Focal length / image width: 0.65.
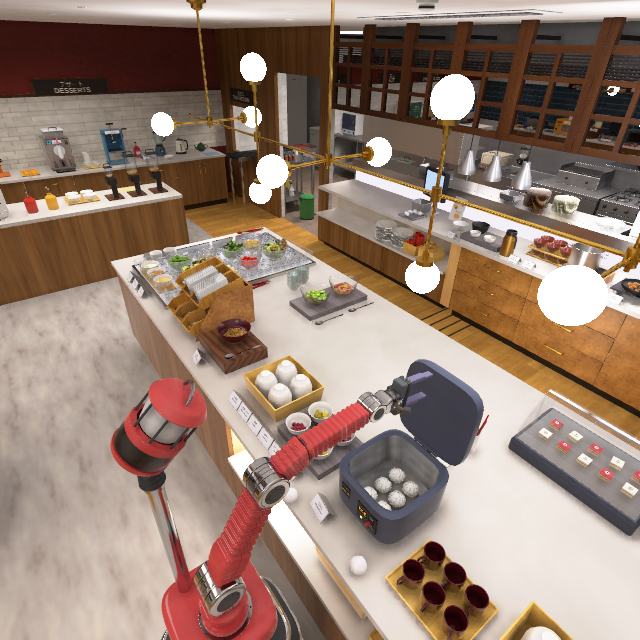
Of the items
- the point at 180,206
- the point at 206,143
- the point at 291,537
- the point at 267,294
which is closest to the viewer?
the point at 291,537

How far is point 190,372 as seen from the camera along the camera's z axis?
2.451m

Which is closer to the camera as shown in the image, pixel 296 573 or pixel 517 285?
pixel 296 573

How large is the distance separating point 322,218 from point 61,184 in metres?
3.724

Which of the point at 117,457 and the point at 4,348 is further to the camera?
the point at 4,348

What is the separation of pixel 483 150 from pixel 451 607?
6.854 metres

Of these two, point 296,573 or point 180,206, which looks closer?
point 296,573

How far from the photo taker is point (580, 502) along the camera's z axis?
1.770m

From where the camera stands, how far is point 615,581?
4.948ft

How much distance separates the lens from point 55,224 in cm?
454.7

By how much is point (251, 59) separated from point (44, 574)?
9.293 ft

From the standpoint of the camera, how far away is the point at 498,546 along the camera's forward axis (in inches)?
63.24

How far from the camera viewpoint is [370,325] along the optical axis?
2861mm

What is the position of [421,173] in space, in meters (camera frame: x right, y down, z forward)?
(1.230, -1.775, 5.138)

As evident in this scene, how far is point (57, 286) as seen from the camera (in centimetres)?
483.7

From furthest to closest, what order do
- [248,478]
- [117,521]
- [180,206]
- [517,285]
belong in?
1. [180,206]
2. [517,285]
3. [117,521]
4. [248,478]

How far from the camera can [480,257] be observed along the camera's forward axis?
4.010 meters

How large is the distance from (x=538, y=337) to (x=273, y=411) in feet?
9.133

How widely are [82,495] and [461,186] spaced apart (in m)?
4.548

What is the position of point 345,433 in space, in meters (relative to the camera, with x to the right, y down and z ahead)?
(0.078, 0.347, 1.296)

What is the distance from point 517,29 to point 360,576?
14.369ft

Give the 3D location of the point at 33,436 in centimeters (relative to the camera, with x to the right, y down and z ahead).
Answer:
(-208.5, 84.8, 308.6)

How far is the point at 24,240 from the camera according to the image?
444.4 cm
